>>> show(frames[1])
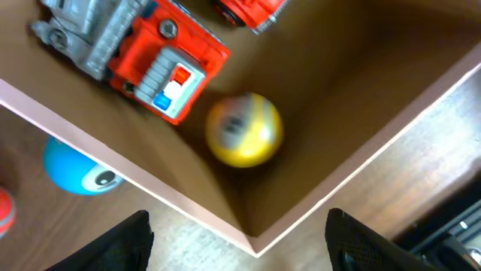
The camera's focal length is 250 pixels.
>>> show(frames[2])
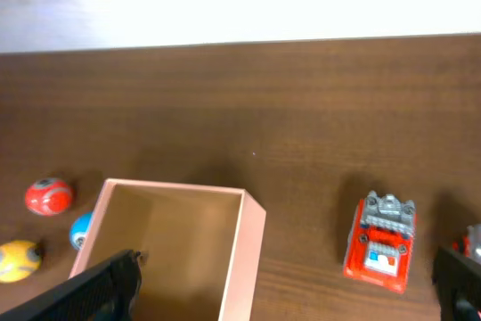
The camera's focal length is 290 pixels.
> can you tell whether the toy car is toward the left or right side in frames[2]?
Right
